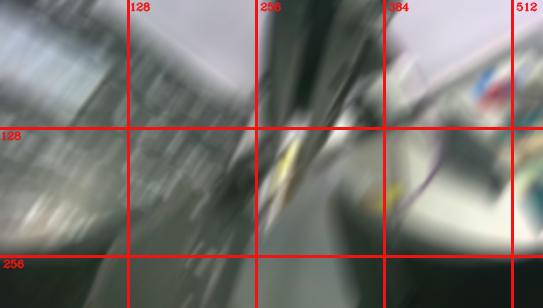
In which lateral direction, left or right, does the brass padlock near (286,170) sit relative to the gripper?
right

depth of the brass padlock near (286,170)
17.8 cm

